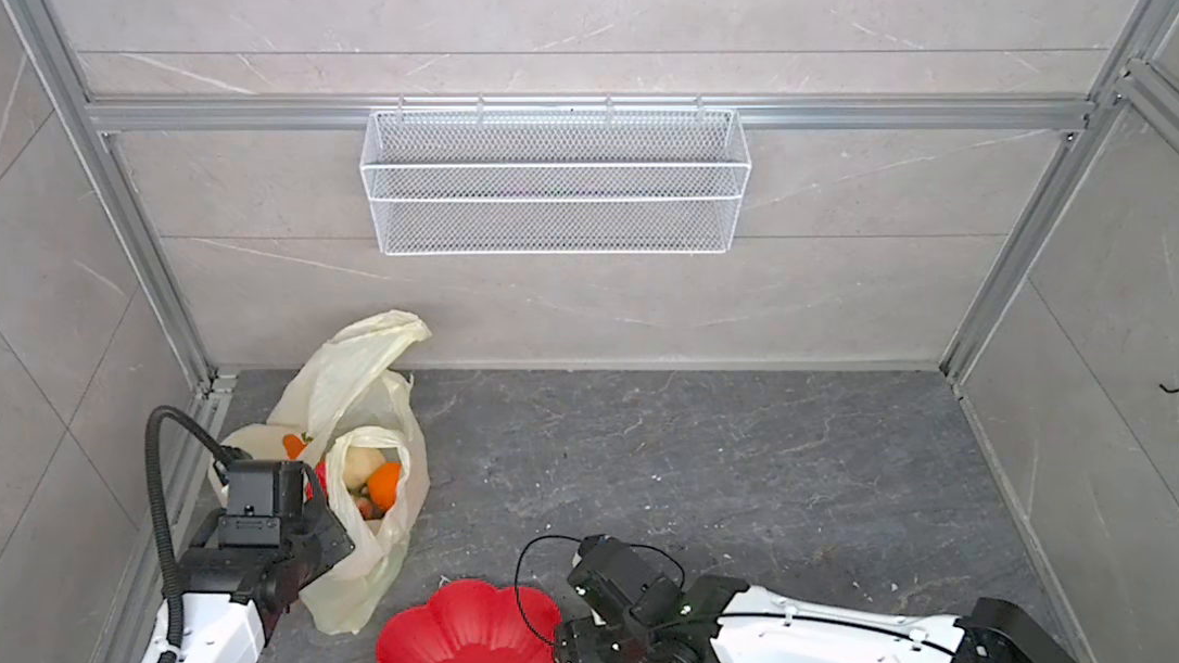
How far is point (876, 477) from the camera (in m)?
1.10
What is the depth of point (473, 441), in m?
1.15
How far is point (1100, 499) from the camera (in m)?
0.98
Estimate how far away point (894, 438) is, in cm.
115.3
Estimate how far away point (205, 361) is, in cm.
123.6
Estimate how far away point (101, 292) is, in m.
1.02
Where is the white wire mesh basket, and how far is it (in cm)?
(423, 190), 89.9 cm
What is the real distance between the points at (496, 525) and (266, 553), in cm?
48.4
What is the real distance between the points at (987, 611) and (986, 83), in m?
0.71
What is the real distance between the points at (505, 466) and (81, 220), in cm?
61.7
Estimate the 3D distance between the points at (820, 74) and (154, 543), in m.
0.85
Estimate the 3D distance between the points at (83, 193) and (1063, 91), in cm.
118.7
